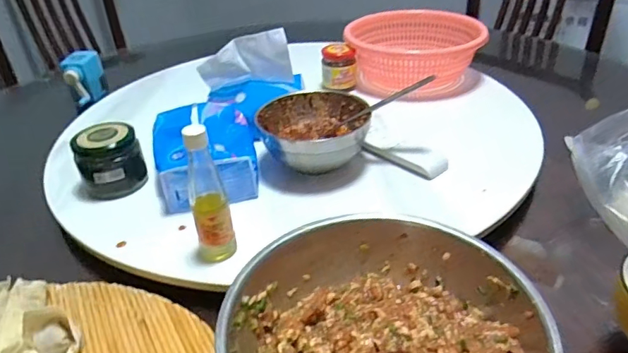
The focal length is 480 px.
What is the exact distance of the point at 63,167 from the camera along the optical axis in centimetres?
61.5

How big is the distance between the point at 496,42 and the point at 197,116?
1182 millimetres

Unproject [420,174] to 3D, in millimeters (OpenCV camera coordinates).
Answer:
(126, -3, 567)

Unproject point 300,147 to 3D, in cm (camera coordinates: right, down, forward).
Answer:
(-1.5, -3.3, 55.0)

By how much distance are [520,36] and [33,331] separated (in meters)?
1.424

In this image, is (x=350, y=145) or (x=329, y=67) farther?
(x=329, y=67)

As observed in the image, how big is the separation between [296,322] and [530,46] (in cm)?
129.2

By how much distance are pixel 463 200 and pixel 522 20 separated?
1075 millimetres

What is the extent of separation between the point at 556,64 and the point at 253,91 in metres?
1.065

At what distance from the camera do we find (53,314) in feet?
1.282

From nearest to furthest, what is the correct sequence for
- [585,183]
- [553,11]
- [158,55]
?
1. [585,183]
2. [553,11]
3. [158,55]

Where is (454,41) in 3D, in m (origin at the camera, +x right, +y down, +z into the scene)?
(0.235, -0.227, 0.811)

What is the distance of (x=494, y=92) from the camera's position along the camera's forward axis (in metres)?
0.753

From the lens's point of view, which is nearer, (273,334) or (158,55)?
(273,334)

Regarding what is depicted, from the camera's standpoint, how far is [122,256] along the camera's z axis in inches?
18.86

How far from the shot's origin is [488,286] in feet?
1.266

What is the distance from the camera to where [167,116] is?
1.979ft

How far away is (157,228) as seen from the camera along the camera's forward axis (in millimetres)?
515

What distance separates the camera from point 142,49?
5.536 ft

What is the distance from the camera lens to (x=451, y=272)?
0.408m

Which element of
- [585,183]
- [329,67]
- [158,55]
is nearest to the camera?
[585,183]

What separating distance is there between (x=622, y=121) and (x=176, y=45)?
1.522m

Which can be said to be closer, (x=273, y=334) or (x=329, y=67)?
(x=273, y=334)
